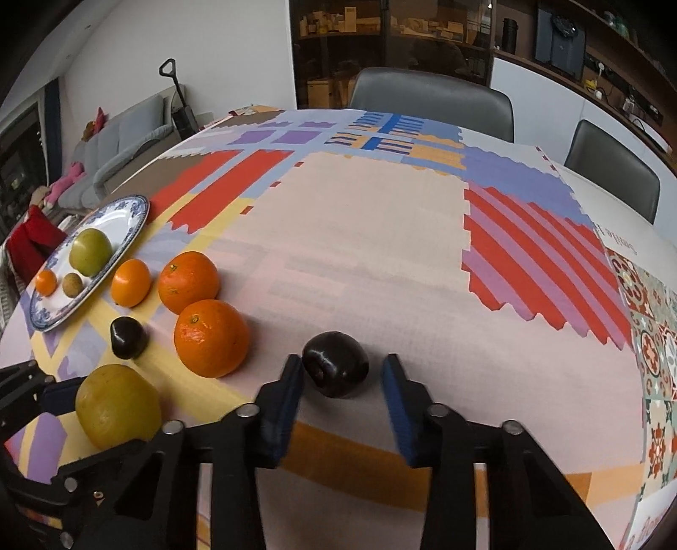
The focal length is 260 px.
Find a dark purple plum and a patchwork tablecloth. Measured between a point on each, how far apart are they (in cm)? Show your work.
Dark purple plum: pixel (335, 369), depth ≈ 10.4 cm
Patchwork tablecloth: pixel (381, 220), depth ≈ 20.1 cm
Gap in the image plane ≈ 9.5 cm
Depth gap = 20.1 − 10.4 = 9.7 cm
Distance = √(gap in the image plane² + depth gap²) = √(9.5² + 9.7²) = 13.6 cm
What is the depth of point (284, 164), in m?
0.276
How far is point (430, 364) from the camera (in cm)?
12.7
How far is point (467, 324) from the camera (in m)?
0.141
